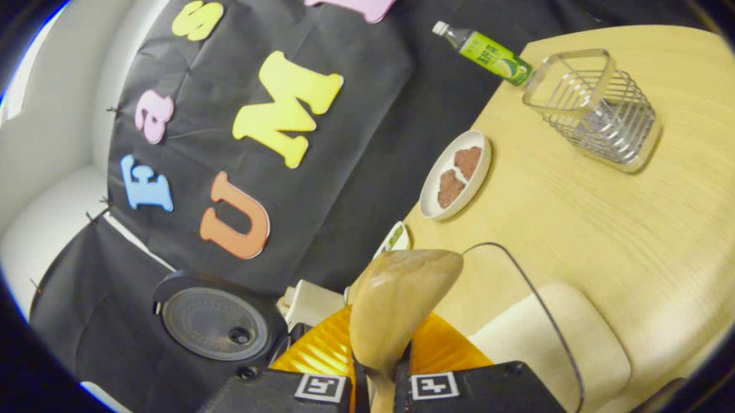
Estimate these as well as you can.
Where in the image can you see a wooden spoon?
[397, 304]
How far would I have to move to get from the surface at [316, 360] to the green bottle at [484, 52] in a straight line?
roughly 50.5 cm
Of the white plate at [455, 175] and the surface at [492, 158], which has the smaller depth?
the surface at [492, 158]
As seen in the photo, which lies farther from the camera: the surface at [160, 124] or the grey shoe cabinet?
grey shoe cabinet not visible
